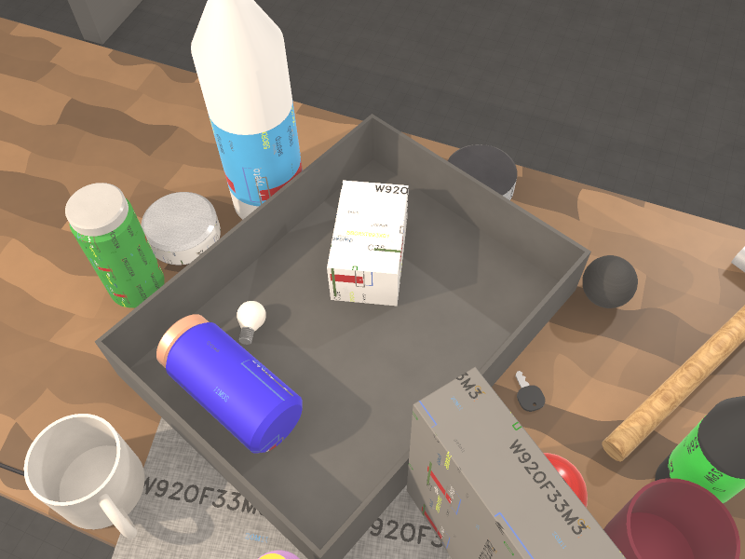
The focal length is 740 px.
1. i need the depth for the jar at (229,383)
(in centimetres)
It's roughly 68.7 cm from the lens.
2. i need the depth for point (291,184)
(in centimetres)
It's roughly 81.0 cm from the lens.
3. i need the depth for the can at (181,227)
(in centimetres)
It's roughly 83.1 cm from the lens.
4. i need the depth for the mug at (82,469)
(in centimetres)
It's roughly 71.3 cm from the lens.
